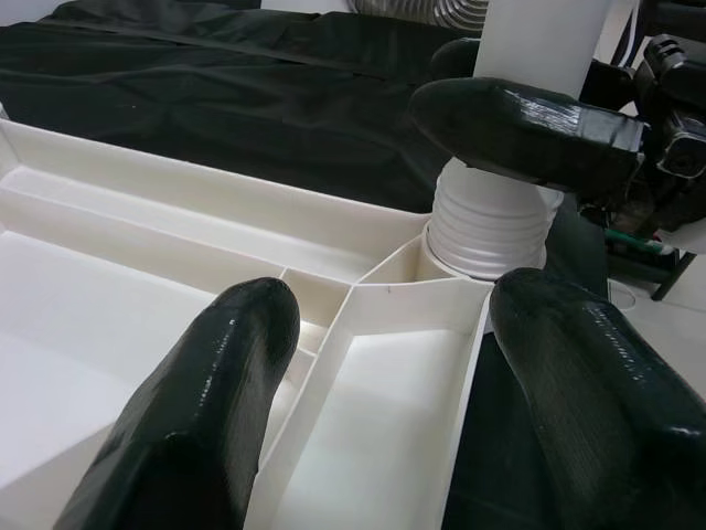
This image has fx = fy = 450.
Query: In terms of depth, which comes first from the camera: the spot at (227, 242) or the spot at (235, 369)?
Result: the spot at (235, 369)
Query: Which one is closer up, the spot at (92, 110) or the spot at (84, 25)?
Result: the spot at (92, 110)
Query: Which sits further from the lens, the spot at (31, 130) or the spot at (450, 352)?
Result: the spot at (31, 130)
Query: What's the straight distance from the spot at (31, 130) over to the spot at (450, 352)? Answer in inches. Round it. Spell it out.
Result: eleven inches
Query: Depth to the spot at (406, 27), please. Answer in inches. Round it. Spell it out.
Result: twenty inches
